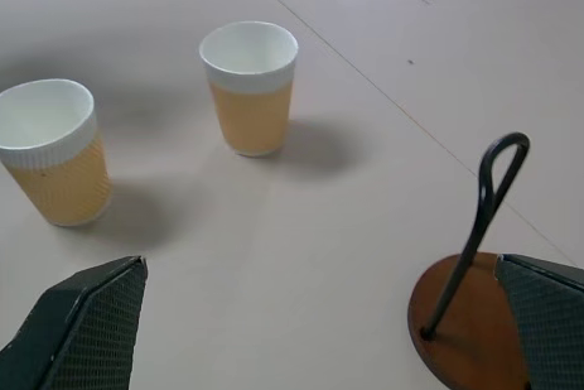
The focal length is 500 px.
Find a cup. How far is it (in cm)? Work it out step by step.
Pixel: (38, 125)
Endpoints: (14, 88), (106, 205)
Span in the image = √((106 - 14)² + (205 - 88)²) = 149 px
True span ≈ 10.0 cm
Distance = focal length × true span / span in the image = 500 × 10.0 / 149 = 33.6 cm
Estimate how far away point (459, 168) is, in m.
0.403
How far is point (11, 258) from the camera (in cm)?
34.9
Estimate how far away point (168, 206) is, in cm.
37.7
